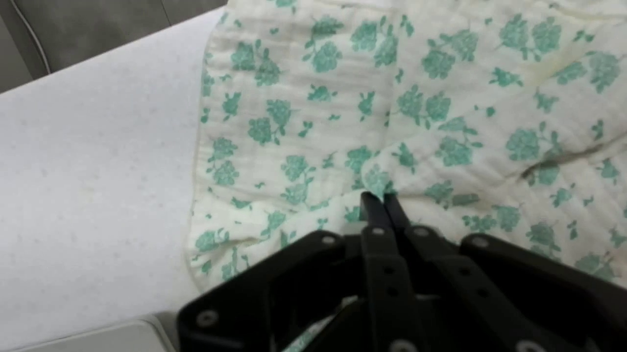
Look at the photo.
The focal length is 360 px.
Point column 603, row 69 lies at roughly 15.3 cm from the camera.
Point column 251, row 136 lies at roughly 18.6 cm from the camera.
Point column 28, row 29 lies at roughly 107.5 cm from the camera.
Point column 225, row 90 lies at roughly 18.1 cm from the camera.
